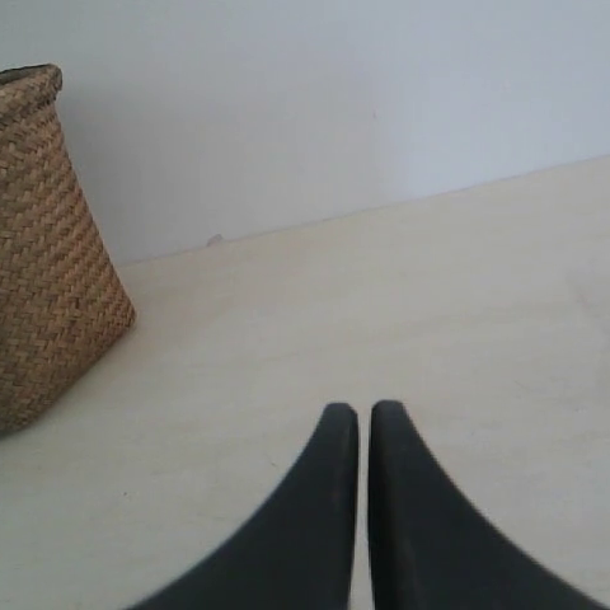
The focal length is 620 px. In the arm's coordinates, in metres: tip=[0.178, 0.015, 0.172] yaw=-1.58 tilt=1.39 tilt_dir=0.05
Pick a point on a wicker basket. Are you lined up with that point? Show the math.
Wicker basket: at (26, 254)
Spot straight below the gripper: below the image
Gap right in the image ≈ -0.279 m
Gap up in the image ≈ 0.327 m
Image right, in the arm's axes = (cos(yaw), sin(yaw)) = (cos(-1.58), sin(-1.58)) = (-0.009, -1.000)
Image up, in the arm's axes = (-sin(yaw), cos(yaw)) = (1.000, -0.009)
Move = gap right · image right + gap up · image up = -0.279 · (-0.009, -1.000) + 0.327 · (1.000, -0.009) = (0.330, 0.276) m
New position = tip + move = (0.178, 0.015) + (0.330, 0.276) = (0.508, 0.291) m
Length of the move = √(0.330² + 0.276²) = 0.430 m
Lined up (within 0.02 m)? 0.430 ≥ 0.02, so no
